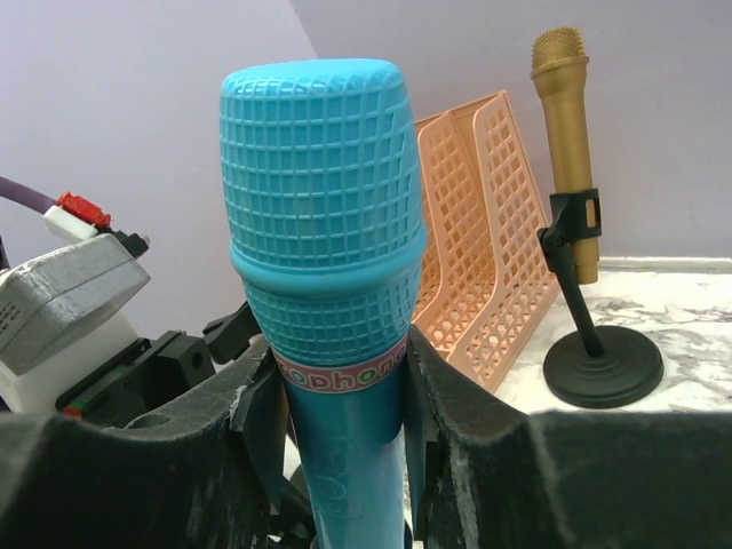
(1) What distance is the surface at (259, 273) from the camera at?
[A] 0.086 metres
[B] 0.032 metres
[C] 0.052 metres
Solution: A
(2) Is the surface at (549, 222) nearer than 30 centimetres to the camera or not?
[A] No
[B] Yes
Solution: A
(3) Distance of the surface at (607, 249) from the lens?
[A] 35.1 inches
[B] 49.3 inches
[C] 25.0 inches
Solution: C
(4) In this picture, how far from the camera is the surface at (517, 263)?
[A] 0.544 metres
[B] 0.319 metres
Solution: A
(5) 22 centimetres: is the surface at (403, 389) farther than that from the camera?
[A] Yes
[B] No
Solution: B
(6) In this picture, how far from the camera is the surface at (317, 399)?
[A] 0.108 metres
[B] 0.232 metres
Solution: A
